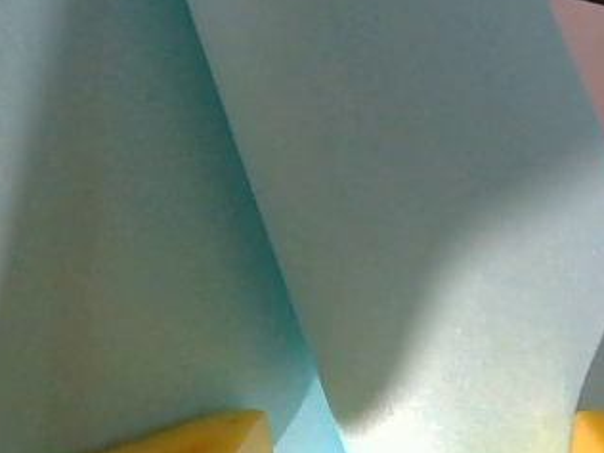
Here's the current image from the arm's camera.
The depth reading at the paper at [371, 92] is 7.2 centimeters.
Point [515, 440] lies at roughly 8.8 centimeters from the camera.
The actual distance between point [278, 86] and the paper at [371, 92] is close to 0.9 centimeters.
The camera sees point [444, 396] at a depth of 8.5 centimeters.
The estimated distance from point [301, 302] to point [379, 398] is 1.4 centimeters.
